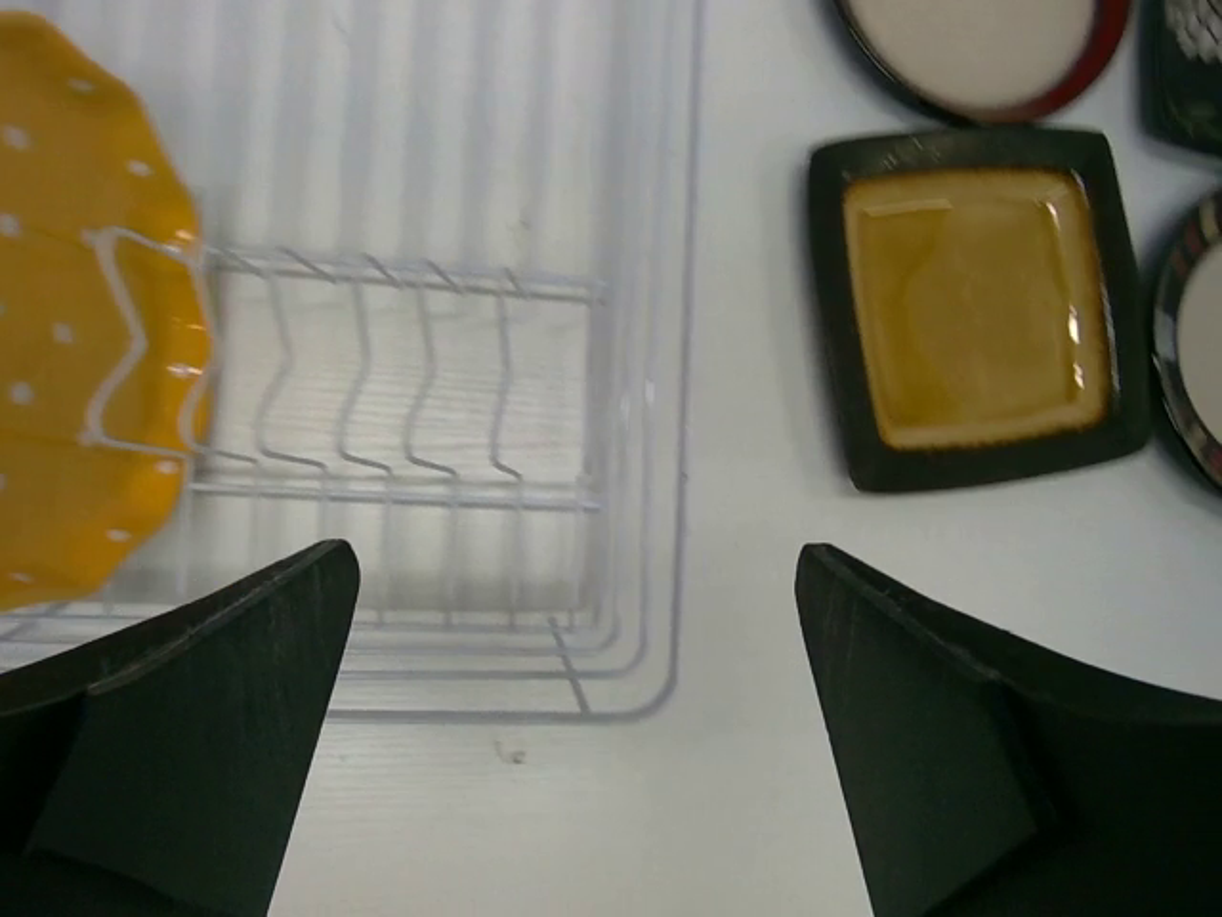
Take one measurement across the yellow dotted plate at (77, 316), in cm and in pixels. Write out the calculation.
True size ≈ 19.4 cm
Opposite edges: (106, 73), (106, 579)
Size in the image = 579 − 73 = 506 px
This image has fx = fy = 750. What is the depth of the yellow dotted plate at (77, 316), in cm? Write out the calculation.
Depth = focal length × true size ÷ size in the image = 750 × 19.4 ÷ 506 = 28.8 cm
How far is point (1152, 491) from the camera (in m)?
0.45
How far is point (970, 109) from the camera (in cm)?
42.3
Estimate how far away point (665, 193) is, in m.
0.40
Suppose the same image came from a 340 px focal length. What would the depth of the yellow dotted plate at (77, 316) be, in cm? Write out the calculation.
Depth = focal length × true size ÷ size in the image = 340 × 19.4 ÷ 506 = 13.0 cm
